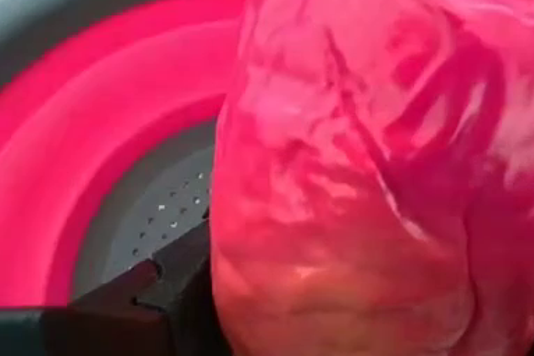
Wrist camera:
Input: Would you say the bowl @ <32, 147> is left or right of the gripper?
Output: Left, judging by the image.
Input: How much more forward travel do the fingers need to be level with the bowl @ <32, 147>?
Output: I'd say 3.3 centimeters.
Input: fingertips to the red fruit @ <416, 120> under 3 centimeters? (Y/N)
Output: N
